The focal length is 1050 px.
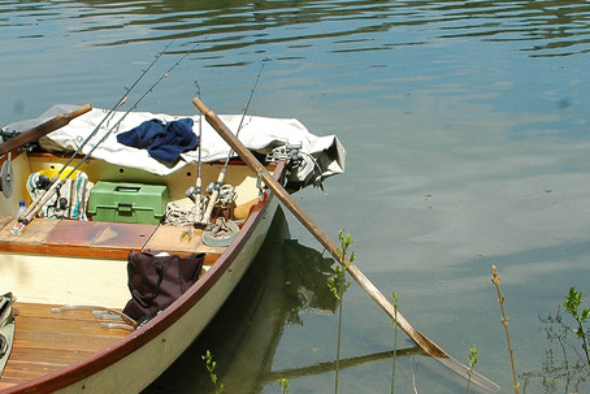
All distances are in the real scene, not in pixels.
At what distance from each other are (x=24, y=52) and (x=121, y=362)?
10498mm

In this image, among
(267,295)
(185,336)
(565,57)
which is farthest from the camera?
(565,57)

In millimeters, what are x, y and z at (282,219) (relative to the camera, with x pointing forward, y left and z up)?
(11372, 136, -239)

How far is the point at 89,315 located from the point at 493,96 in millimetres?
7773

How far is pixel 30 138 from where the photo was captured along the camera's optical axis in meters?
10.1

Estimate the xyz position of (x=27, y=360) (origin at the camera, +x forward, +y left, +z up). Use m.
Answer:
(7.42, 1.89, -1.16)

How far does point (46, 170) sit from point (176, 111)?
12.0 ft

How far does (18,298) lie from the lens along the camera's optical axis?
27.9 feet

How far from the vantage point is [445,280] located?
9.61m

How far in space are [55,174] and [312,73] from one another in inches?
227

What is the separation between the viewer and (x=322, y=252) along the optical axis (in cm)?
1084

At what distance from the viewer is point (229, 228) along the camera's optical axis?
29.6 feet

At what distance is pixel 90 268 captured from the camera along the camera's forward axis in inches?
335

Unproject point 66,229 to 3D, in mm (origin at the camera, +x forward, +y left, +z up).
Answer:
(8952, 1947, -277)

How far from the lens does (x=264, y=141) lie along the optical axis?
10.5m

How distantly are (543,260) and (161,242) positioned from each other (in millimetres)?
3568

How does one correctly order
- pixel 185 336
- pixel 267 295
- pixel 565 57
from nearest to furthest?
pixel 185 336
pixel 267 295
pixel 565 57

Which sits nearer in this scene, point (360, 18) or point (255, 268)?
point (255, 268)

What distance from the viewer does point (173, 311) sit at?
24.0ft

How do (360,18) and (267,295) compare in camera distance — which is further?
(360,18)

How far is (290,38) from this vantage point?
16803mm

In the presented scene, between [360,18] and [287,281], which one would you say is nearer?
[287,281]

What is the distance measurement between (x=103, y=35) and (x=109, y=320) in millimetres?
9955
